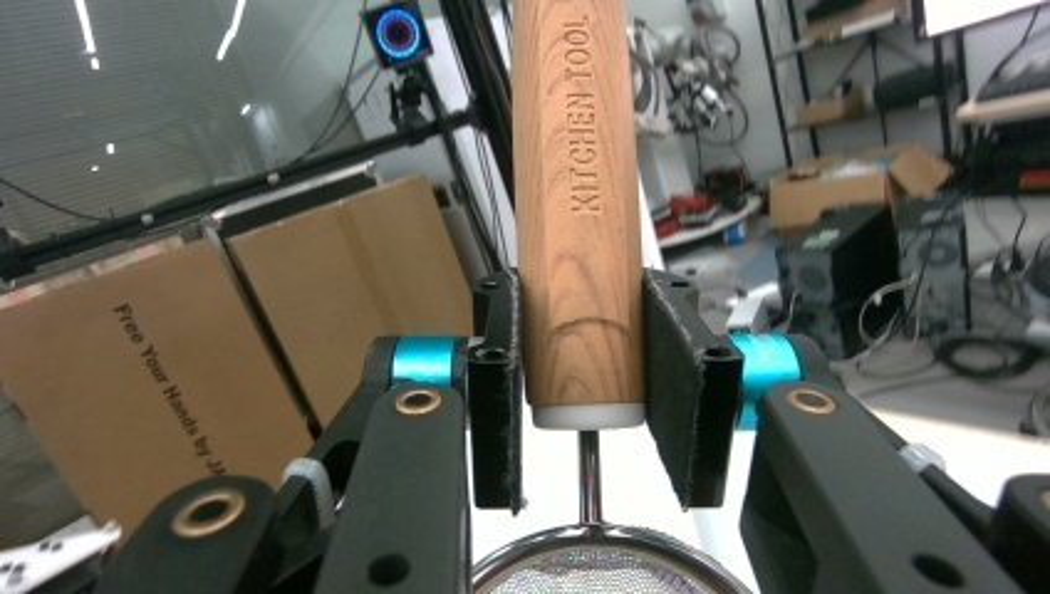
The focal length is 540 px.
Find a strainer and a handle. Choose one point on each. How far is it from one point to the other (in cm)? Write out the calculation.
Strainer: at (588, 558), depth ≈ 8.6 cm
Handle: at (573, 115), depth ≈ 9.9 cm
Gap in the image plane ≈ 7.6 cm
Depth gap = 9.9 − 8.6 = 1.3 cm
Distance = √(gap in the image plane² + depth gap²) = √(7.6² + 1.3²) = 7.7 cm
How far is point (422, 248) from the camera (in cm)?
213.9
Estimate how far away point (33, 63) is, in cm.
239.4
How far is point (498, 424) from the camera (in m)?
0.074
